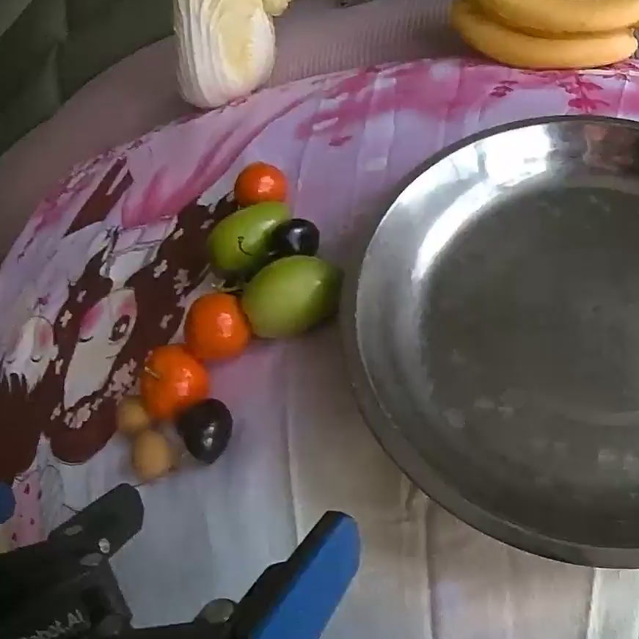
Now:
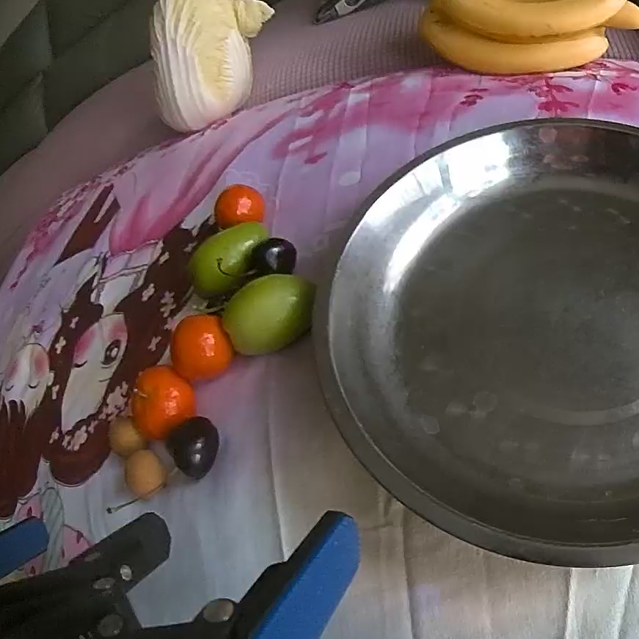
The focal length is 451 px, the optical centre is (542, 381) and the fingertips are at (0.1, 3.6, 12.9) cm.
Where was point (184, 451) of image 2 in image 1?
[195, 434]
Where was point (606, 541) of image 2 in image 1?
[634, 542]
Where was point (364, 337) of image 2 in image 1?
[391, 325]
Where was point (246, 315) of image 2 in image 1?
[267, 296]
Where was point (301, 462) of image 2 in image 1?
[320, 451]
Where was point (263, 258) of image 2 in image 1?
[284, 239]
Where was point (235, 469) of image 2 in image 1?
[250, 455]
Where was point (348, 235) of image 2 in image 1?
[377, 220]
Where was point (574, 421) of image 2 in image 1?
[602, 422]
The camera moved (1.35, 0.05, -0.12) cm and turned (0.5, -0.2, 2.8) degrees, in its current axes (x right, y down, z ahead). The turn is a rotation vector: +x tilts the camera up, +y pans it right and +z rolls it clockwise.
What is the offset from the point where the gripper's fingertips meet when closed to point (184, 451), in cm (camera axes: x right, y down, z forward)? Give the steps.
Match in image 1: (195, 434)
Lens distortion: too large to triangulate
Estimated depth ~ 16.0 cm
Right of the camera ~ -16.8 cm
Down from the camera ~ 3.3 cm
From the fingertips = (right, down, depth) - fingertips = (-16.8, 3.3, 16.0) - (0.1, 3.6, 12.9) = (-16.9, -0.3, 3.1) cm
Would closing now pinch that exact spot? no
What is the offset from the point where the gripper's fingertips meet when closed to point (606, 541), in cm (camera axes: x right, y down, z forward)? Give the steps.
Match in image 1: (634, 542)
Lens distortion: too large to triangulate
Estimated depth ~ 14.3 cm
Right of the camera ~ 2.1 cm
Down from the camera ~ 5.4 cm
From the fingertips = (right, down, depth) - fingertips = (2.1, 5.4, 14.3) - (0.1, 3.6, 12.9) = (2.0, 1.8, 1.4) cm
Would closing now pinch that exact spot? no
